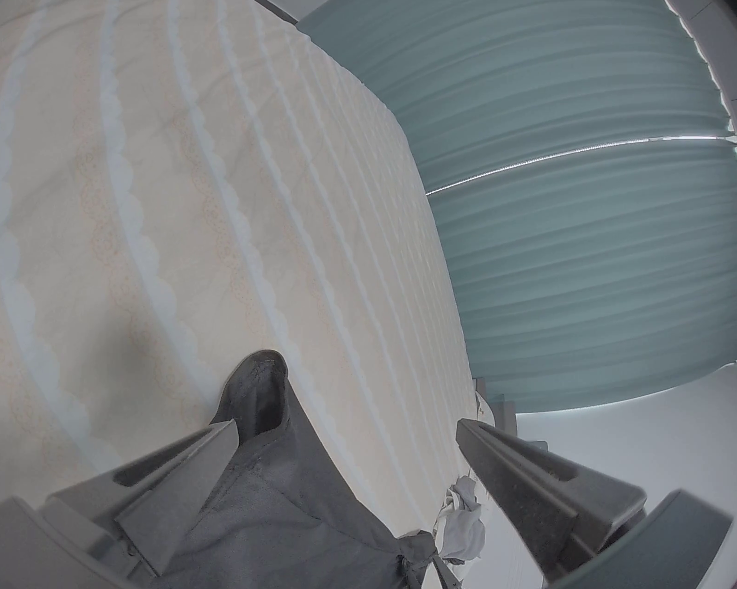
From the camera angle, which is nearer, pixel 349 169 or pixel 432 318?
pixel 349 169

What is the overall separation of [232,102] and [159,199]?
143 millimetres

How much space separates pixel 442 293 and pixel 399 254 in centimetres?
43.7

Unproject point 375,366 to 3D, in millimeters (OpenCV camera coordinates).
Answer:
(10, 97, 318)

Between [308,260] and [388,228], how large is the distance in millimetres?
283

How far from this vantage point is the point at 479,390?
1.569 meters

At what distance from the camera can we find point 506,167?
114.7 centimetres

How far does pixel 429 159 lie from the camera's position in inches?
50.98

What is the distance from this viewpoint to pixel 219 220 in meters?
0.156

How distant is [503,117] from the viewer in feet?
3.454

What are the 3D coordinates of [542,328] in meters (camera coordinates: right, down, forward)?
(1.118, 0.202, 1.358)

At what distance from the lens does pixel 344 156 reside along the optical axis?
37.3cm

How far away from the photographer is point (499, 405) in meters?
1.617

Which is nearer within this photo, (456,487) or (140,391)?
(140,391)

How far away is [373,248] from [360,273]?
75 millimetres

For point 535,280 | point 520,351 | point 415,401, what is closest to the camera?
point 415,401

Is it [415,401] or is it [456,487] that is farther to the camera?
[456,487]

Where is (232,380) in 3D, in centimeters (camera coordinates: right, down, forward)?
(-8.9, 5.7, 13.8)

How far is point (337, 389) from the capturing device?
0.235 meters

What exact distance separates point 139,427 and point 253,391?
0.078 m

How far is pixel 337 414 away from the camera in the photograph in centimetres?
22.7

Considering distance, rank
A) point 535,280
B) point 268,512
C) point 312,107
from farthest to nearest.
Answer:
point 535,280
point 312,107
point 268,512

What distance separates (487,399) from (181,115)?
6.982 ft
